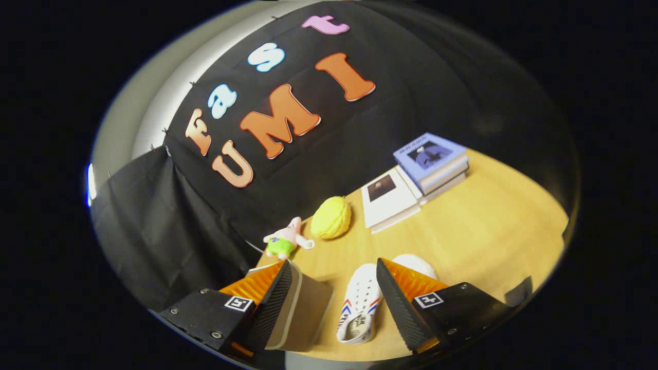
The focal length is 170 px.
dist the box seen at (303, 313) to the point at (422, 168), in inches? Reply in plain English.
About 18.9 inches, straight-line.
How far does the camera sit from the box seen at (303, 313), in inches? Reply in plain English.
Looks like 10.1 inches.
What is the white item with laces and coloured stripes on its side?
A shoe
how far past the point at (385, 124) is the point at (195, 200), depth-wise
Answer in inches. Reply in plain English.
It's 10.0 inches farther away.
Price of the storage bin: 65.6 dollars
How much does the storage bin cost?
The storage bin costs 65.6 dollars.
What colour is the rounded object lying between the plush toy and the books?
The rounded object is yellow.
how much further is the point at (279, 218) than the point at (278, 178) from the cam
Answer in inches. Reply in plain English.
My estimate is 6.0 inches.
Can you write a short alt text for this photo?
A fisheye view past two gripper fingers shows a wooden table with shoes, books and a plush toy in front of a dark curtain with letters on it.
